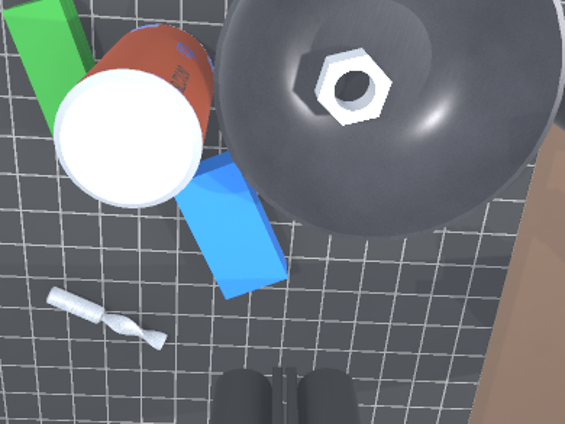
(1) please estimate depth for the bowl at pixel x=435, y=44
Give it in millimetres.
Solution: 378 mm
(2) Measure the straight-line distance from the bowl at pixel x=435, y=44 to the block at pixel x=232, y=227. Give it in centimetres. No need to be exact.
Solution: 17 cm
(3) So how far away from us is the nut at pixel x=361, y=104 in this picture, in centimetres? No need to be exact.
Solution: 38 cm
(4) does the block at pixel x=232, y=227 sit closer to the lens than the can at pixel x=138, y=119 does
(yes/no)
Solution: no
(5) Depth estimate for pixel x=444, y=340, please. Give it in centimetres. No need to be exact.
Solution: 48 cm
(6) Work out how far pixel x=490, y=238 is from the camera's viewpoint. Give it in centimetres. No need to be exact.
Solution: 45 cm
